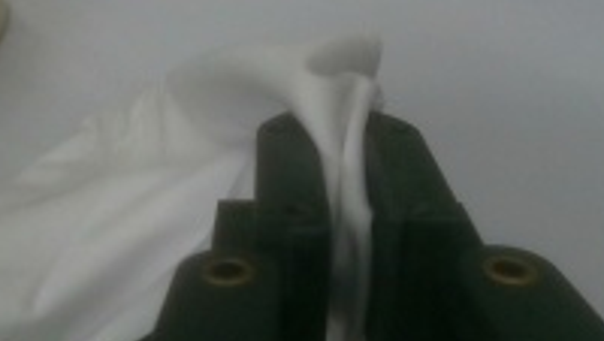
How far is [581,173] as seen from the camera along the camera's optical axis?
247 mm

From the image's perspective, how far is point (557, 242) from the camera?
240 millimetres

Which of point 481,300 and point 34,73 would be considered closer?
point 481,300

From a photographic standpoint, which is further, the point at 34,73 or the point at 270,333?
the point at 34,73

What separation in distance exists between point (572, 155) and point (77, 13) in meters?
0.25

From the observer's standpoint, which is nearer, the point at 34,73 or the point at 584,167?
the point at 584,167

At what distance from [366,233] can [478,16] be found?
0.21 metres

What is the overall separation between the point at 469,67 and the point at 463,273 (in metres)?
0.22

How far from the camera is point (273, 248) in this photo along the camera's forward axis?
0.253 ft

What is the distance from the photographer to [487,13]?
0.28 metres

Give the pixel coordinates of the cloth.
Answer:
(13, 285)

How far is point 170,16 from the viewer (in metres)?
0.33

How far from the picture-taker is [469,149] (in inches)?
10.29

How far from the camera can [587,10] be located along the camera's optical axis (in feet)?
0.89

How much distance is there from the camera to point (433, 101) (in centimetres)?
27.3

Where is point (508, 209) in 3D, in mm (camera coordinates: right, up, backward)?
(76, -14, -248)

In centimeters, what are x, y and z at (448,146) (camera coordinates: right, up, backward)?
(5.8, 1.0, -26.4)

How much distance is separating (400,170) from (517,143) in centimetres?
18.5
